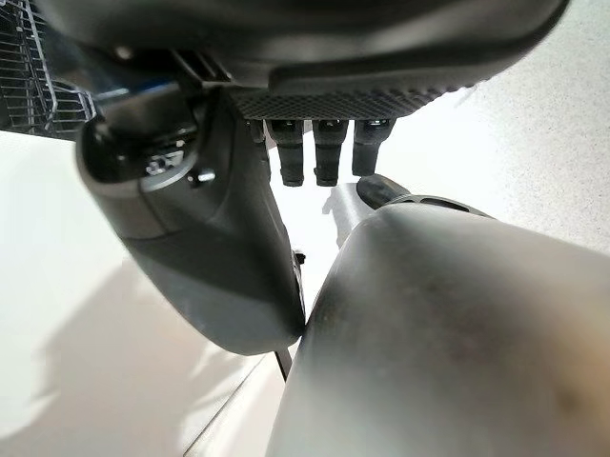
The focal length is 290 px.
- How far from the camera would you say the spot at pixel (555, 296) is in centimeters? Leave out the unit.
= 5.0
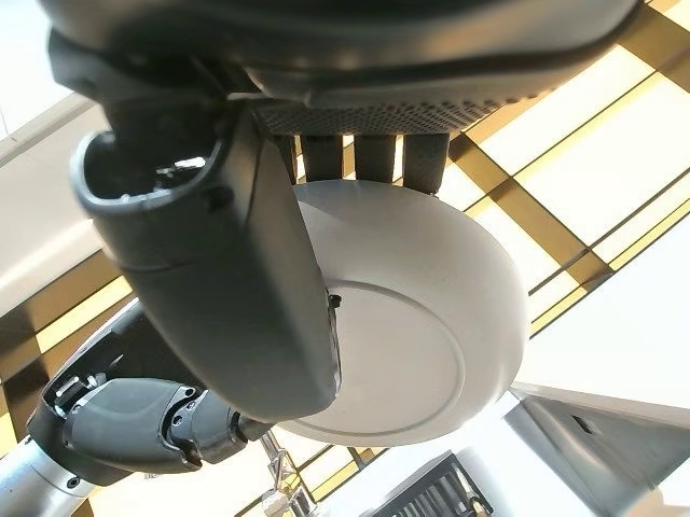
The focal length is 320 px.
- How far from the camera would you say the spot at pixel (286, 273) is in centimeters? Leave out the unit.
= 6.3
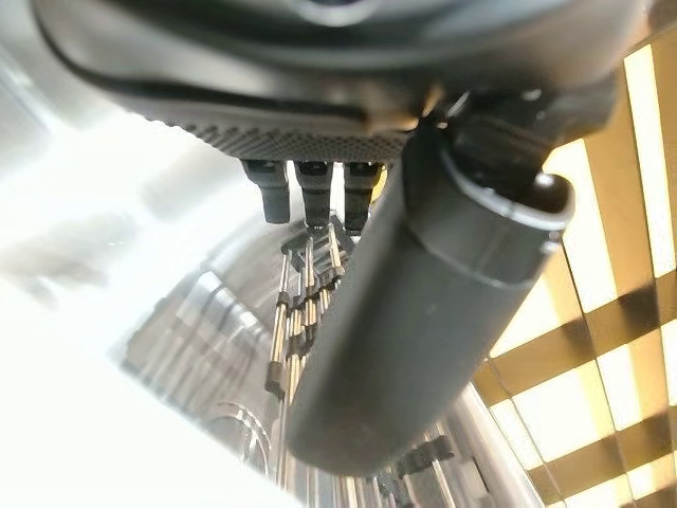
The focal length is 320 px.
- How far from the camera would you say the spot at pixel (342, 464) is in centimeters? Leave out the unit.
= 7.3
